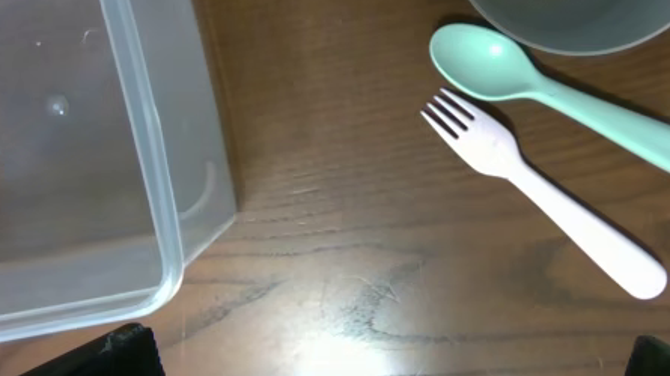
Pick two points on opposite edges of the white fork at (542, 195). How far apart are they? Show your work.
True span ~ 15.9 cm
Edge pixels: (433, 99), (656, 295)
Span in pixels = sqrt((656 - 433)**2 + (295 - 99)**2) = 297 px
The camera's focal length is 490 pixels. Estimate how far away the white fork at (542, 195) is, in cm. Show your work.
Distance from the camera = focal length * true span / span in pixels = 490 * 15.9 / 297 = 26.2 cm
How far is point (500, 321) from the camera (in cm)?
27.1
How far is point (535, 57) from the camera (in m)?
0.247
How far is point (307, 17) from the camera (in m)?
0.250
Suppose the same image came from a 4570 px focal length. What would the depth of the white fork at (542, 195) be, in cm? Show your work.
Distance from the camera = focal length * true span / span in pixels = 4570 * 15.9 / 297 = 244.7 cm
